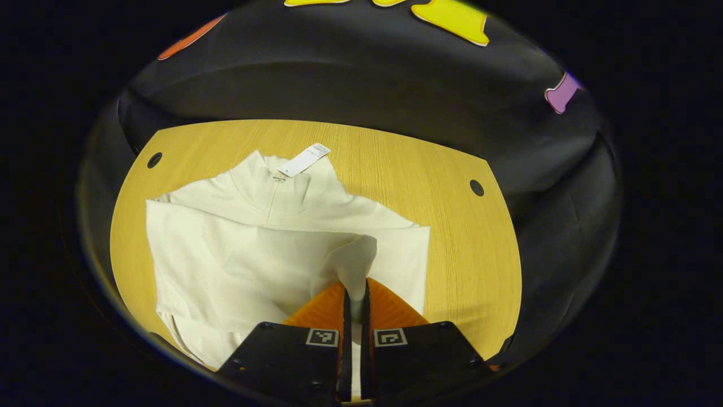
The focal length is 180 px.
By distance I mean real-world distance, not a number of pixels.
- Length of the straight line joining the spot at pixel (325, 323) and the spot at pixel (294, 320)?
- 19 mm.
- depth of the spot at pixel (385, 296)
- 112 mm.
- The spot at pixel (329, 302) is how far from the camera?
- 103 mm.
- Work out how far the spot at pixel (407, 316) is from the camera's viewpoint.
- 86 mm.
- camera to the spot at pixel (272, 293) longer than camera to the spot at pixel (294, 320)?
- Yes.
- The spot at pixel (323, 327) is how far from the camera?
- 75 mm.
